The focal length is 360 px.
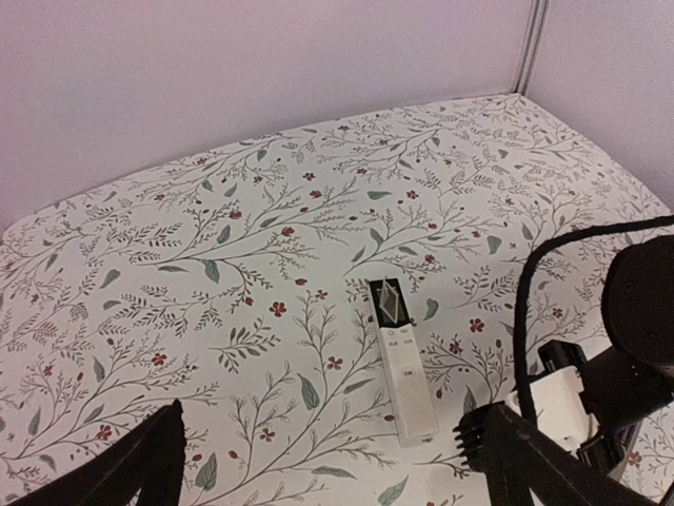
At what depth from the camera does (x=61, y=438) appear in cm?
23.8

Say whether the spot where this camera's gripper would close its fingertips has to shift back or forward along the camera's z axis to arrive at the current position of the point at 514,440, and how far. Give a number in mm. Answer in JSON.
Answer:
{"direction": "back", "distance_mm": 19}

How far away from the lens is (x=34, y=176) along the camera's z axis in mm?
412

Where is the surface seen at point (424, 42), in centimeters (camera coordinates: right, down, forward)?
(17.0, -38.4, 58.4)

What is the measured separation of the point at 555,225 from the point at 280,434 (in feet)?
1.413

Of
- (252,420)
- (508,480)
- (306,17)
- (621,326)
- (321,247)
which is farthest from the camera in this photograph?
(306,17)

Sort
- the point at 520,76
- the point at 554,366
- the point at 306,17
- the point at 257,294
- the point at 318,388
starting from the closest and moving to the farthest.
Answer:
the point at 554,366
the point at 318,388
the point at 257,294
the point at 306,17
the point at 520,76

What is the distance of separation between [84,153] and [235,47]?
27.5 cm

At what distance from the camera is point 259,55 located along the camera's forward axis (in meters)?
0.478

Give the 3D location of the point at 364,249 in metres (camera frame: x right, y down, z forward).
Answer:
(0.035, 0.001, 0.400)

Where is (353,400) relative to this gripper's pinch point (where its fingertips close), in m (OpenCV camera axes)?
(0.016, 0.076, 0.192)

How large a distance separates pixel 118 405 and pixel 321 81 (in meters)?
0.541

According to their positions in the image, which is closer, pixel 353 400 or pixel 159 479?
pixel 159 479

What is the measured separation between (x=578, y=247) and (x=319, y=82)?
0.470 m

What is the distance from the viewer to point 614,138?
0.598 metres

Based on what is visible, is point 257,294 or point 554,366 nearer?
point 554,366

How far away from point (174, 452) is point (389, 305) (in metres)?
0.254

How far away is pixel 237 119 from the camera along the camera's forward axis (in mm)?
537

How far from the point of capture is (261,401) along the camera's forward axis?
0.283m

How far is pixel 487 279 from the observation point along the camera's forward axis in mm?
370

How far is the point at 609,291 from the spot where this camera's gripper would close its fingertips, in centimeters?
13.5

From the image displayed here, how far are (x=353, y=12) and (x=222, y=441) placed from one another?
1.947 feet

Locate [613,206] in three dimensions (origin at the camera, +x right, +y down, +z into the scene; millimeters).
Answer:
(461, -69, 467)

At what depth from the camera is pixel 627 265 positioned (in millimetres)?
127

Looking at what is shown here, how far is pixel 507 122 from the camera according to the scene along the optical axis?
0.624m

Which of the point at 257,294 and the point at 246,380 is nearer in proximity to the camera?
the point at 246,380

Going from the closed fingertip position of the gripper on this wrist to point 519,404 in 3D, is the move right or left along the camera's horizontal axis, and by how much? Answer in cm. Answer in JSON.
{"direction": "right", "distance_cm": 9.5}
